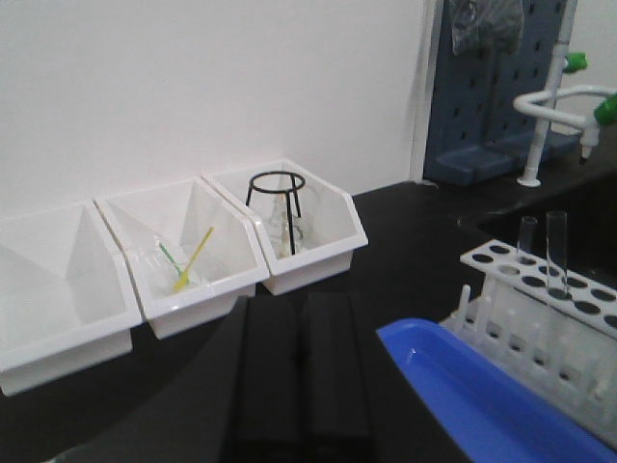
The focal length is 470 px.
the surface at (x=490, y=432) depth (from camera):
17.6 inches
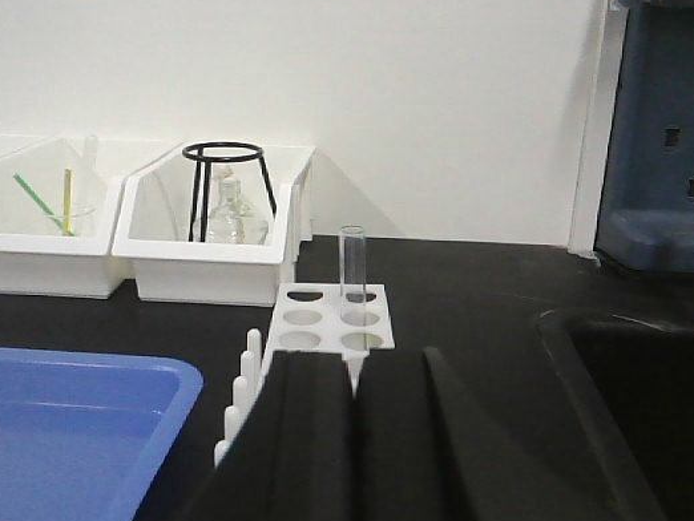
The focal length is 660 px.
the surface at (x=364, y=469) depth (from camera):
3.3 inches
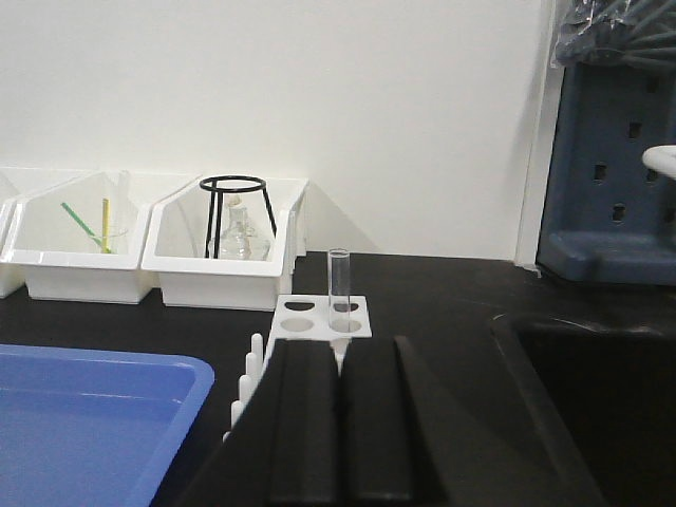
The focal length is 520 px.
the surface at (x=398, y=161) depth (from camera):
29.5 inches
